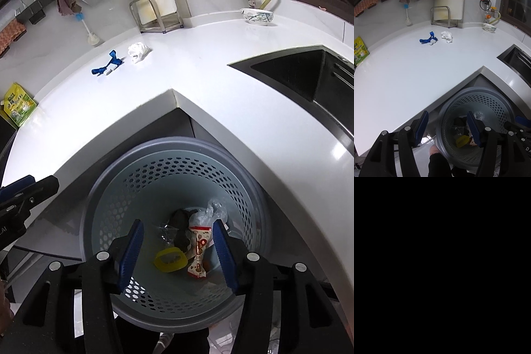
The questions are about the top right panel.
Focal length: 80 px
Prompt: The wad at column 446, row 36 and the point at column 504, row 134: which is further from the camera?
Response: wad at column 446, row 36

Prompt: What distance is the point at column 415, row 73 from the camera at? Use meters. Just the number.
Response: 0.214

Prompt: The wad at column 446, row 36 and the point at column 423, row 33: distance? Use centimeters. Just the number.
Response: 18.8

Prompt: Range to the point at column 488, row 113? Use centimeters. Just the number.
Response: 32.7

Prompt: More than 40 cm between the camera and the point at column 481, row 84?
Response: No

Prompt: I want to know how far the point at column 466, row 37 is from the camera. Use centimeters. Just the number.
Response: 35.4

